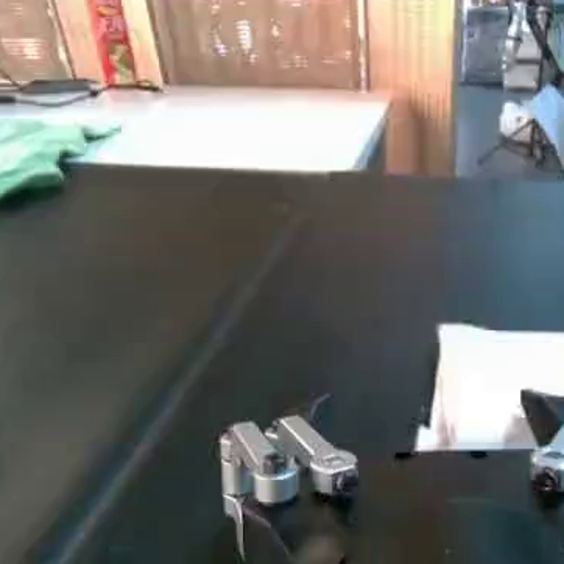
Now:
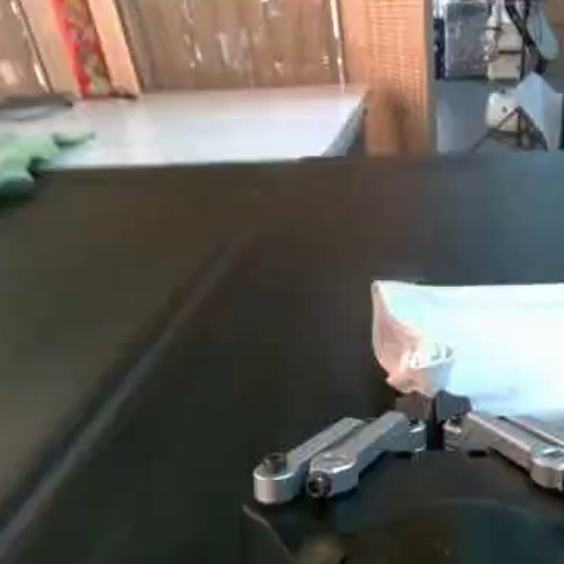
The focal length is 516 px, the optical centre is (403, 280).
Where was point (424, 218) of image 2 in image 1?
[449, 247]
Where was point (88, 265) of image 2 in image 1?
[120, 274]
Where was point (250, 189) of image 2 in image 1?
[277, 203]
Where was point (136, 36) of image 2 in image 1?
[162, 26]
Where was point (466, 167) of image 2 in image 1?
[490, 194]
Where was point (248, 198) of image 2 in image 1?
[276, 213]
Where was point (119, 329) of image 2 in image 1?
[152, 345]
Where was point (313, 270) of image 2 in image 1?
[341, 295]
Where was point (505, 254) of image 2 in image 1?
[529, 292]
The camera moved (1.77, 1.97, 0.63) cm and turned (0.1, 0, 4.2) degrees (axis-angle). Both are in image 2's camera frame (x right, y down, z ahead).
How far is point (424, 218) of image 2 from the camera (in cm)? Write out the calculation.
In image 1: (449, 247)
Lens distortion: small
Without the rotation = (449, 247) rotated by (-0.1, 0, -4.2) degrees = (446, 245)
Shift in y = 245 - 218 = 27 px
Pixels from centre = 245 - 280 = -35 px
Depth = (focal length × move down - pixels from centre × move ahead) / shift = (516 × 1.97 - (-35) × 0.63) / 27 = (1016.52 - (-22.05)) / 27 = 1038.57 / 27 = 38.5 cm
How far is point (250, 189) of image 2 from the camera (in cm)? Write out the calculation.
In image 1: (277, 203)
Lens distortion: small
Without the rotation = (277, 203) rotated by (-0.1, 0, -4.2) degrees = (272, 213)
Shift in y = 213 - 189 = 24 px
Pixels from centre = 213 - 280 = -67 px
Depth = (focal length × move down - pixels from centre × move ahead) / shift = (516 × 1.97 - (-67) × 0.63) / 24 = (1016.52 - (-42.21)) / 24 = 1058.73 / 24 = 44.1 cm
